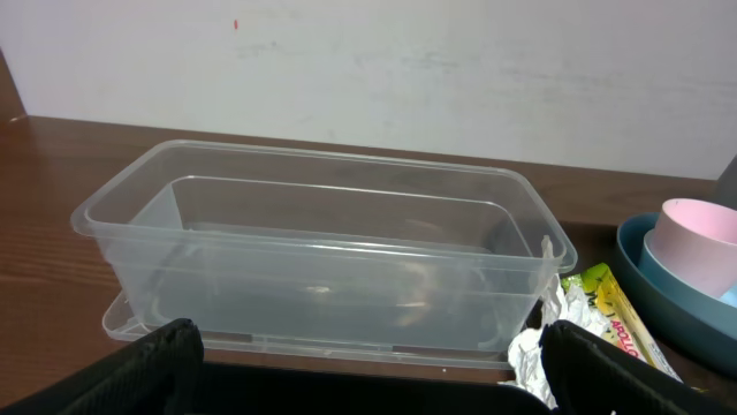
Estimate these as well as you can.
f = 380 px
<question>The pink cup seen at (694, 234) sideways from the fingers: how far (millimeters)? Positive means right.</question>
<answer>260</answer>
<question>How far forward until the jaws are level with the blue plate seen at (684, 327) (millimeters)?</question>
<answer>149</answer>
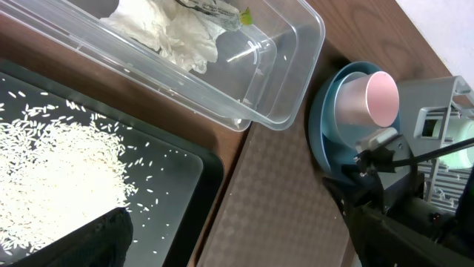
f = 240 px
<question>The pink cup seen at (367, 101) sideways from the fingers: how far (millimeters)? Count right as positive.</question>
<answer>171</answer>
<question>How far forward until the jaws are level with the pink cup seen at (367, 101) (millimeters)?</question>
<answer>233</answer>
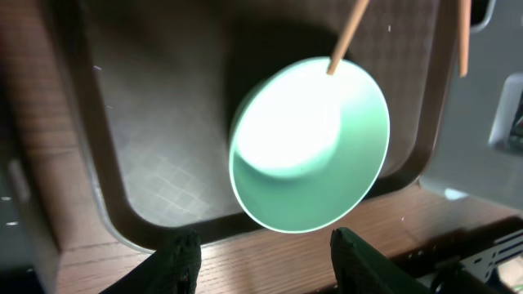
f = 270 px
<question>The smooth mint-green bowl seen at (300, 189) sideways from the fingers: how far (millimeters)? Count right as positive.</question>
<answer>31</answer>
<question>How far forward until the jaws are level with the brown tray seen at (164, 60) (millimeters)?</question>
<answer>102</answer>
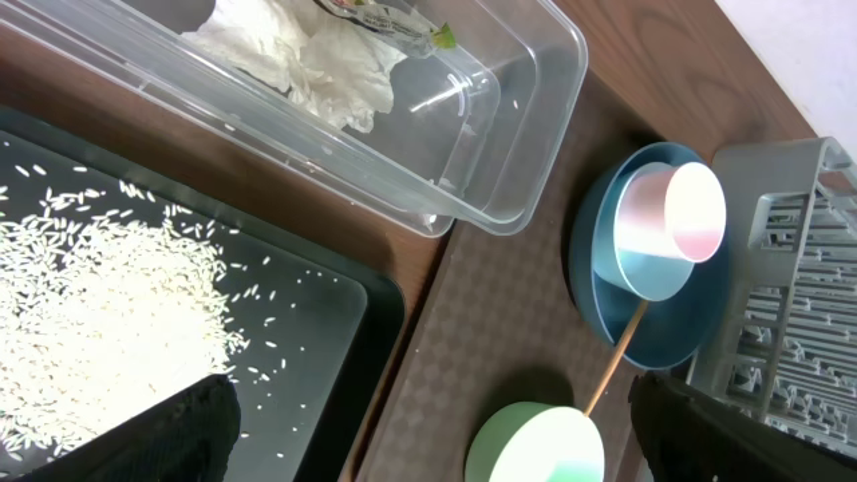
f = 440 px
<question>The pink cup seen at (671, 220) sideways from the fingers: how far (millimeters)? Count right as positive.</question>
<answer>177</answer>
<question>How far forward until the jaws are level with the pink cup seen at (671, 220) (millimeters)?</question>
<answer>223</answer>
